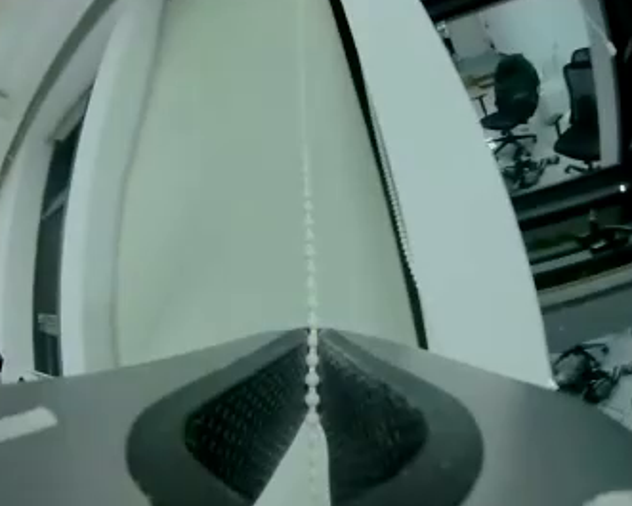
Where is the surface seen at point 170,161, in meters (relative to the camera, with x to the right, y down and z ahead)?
(-0.374, -0.222, 0.666)

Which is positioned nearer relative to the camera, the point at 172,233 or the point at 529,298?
the point at 529,298

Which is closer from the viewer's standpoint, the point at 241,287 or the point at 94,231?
the point at 241,287

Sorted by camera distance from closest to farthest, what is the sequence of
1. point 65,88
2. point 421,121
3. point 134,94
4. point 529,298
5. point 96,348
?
point 529,298 → point 421,121 → point 96,348 → point 134,94 → point 65,88

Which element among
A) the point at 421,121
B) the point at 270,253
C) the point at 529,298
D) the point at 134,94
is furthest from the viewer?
the point at 134,94

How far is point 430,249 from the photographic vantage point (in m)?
0.23

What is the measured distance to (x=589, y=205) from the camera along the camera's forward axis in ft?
2.80

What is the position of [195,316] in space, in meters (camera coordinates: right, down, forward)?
(-0.240, 0.132, 0.567)

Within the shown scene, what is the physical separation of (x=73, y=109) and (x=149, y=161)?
1.52 m

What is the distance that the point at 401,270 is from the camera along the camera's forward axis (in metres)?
0.39

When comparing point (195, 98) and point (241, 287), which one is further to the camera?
point (195, 98)

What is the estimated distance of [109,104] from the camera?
708 mm

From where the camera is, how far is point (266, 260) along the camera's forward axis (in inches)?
19.40

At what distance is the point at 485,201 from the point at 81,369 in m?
0.88

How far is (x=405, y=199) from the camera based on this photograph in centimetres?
24.6

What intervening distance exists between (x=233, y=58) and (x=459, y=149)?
24.95 inches

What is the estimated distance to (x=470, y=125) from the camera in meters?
0.22

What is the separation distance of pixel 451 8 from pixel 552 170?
116.01 inches

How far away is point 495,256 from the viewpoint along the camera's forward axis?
0.680 feet

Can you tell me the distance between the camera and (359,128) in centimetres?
42.2

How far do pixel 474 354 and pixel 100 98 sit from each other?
1150 millimetres

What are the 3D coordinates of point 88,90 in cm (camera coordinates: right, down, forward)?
(-142.8, -92.8, 132.7)

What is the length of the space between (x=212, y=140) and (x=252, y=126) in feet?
0.39
